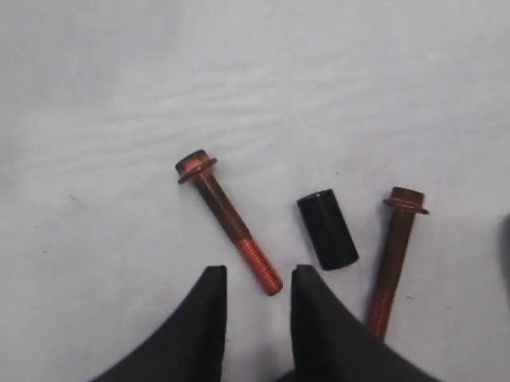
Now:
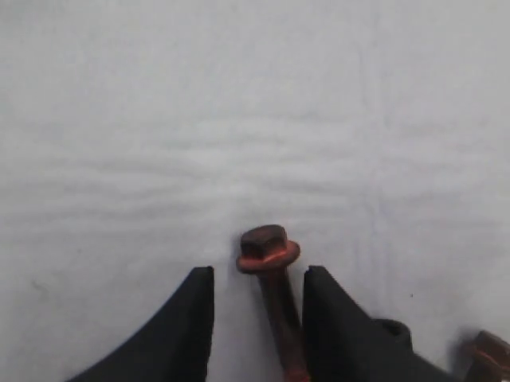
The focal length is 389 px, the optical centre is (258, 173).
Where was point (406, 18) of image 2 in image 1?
out of view
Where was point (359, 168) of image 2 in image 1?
[275, 91]
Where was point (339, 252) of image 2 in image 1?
[275, 152]
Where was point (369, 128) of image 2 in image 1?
[275, 62]
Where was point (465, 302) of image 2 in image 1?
[381, 172]
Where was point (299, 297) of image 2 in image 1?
on the gripper
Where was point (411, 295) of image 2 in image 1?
[337, 174]
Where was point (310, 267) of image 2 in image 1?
on the gripper
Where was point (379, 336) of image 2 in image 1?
on the gripper
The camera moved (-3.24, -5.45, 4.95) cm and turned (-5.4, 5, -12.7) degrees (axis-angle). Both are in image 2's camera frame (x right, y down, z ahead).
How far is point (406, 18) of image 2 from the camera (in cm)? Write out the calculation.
In image 1: out of view, so can't triangulate
Depth ≈ 13.3 cm
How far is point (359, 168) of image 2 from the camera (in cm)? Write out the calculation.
In image 1: (275, 91)
Lens distortion: small
Corrected for the turn = (275, 91) rotated by (5.4, -5, 12.7) degrees = (263, 54)
Disparity in y = 54 - 168 = -114 px
Pixels from centre = 54 - 173 = -119 px
Depth = (focal length × move down - pixels from centre × move ahead) / disparity = (389 × (-5.45) - (-119) × 4.95) / (-114) = (-2120.05 - (-589.05)) / (-114) = -1531 / (-114) = 13.4 cm
